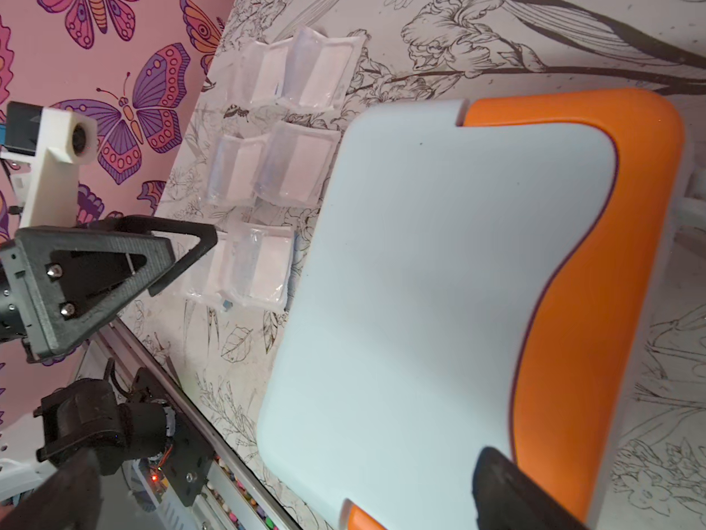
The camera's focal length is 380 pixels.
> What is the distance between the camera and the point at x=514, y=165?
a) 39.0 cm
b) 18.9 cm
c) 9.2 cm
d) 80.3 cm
b) 18.9 cm
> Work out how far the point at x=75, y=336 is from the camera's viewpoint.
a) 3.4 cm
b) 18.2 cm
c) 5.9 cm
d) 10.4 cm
b) 18.2 cm
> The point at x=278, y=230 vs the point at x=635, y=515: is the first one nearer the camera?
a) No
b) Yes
a) No
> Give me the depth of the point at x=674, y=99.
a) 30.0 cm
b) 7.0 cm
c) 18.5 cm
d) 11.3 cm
a) 30.0 cm
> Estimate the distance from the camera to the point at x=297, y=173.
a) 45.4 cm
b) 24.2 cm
a) 45.4 cm
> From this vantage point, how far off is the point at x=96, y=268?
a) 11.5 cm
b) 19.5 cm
b) 19.5 cm
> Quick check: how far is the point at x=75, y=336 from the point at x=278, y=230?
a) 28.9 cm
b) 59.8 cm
a) 28.9 cm
